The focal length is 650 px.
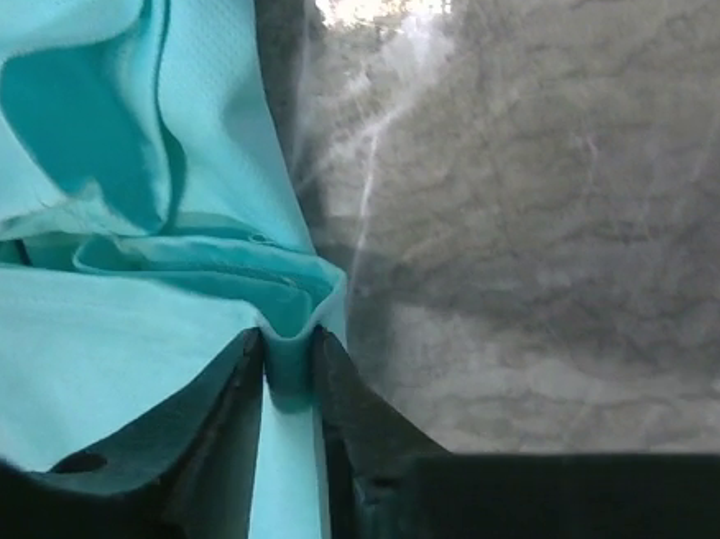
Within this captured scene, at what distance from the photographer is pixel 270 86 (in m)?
0.155

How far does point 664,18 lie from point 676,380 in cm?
7.7

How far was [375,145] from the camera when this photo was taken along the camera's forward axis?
152 mm

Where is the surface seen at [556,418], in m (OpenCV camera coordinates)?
(0.048, 0.037, 0.163)

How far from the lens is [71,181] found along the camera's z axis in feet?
0.509

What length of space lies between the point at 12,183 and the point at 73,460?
0.369ft

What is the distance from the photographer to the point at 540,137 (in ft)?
0.458

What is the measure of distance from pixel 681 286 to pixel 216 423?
0.342 ft

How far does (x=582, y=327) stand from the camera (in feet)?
0.499

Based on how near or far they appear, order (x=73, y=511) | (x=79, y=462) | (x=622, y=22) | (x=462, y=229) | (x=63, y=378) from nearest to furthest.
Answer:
(x=73, y=511), (x=79, y=462), (x=622, y=22), (x=462, y=229), (x=63, y=378)

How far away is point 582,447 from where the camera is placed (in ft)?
0.537

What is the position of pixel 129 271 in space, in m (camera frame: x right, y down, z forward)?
(-0.063, 0.001, 0.172)

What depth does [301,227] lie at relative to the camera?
0.526 feet

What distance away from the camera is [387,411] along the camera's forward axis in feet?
0.312

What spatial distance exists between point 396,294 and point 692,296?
65mm

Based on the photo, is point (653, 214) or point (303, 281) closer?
point (653, 214)

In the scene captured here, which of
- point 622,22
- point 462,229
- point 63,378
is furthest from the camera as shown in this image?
point 63,378

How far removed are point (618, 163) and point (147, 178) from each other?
111 mm

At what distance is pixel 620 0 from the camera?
126 mm

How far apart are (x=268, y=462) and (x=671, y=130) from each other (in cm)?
12.6

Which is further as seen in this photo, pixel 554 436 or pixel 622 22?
pixel 554 436

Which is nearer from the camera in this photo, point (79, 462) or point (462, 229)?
point (79, 462)

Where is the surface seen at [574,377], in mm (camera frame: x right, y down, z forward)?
(51, 26, 157)
